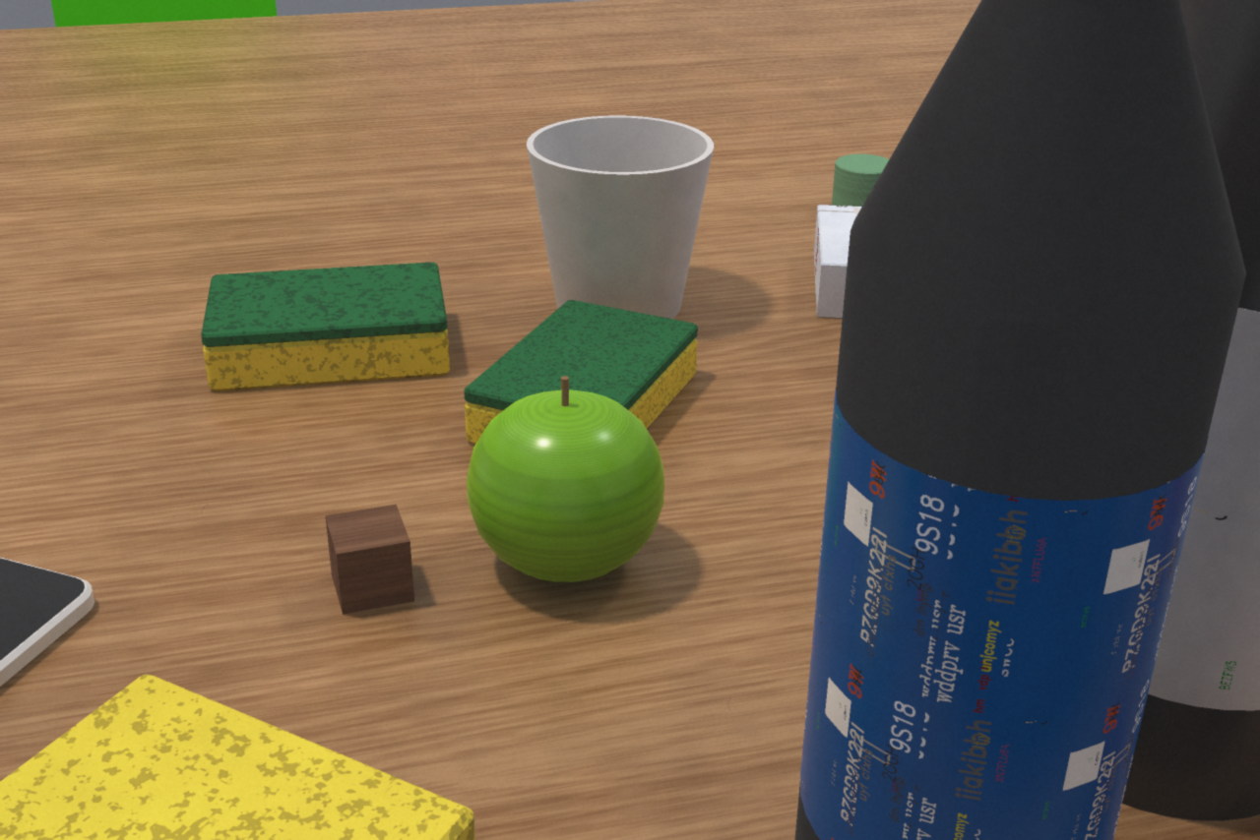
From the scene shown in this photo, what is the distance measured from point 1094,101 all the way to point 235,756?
0.26m

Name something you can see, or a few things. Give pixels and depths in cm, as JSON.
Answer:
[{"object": "cube", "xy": [370, 559], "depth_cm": 48.0}]

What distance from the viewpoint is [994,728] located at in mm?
298

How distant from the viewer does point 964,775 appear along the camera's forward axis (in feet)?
1.00

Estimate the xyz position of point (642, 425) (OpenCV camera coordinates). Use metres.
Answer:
(0.004, 0.002, 0.496)

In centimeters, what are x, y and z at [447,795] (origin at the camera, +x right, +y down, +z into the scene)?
(-5.2, 10.7, 41.2)

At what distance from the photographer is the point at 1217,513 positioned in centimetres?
36.1

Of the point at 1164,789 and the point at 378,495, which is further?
the point at 378,495

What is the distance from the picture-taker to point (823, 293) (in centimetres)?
69.4

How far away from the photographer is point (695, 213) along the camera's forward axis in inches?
26.40

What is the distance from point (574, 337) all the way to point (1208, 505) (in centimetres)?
31.3

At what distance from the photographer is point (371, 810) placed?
35.0cm

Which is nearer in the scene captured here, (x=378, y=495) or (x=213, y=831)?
(x=213, y=831)

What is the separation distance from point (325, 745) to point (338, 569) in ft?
0.22

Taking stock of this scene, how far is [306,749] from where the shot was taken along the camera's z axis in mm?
368

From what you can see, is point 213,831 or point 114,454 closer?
point 213,831

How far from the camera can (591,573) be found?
1.595ft

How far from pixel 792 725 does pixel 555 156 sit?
0.35 m
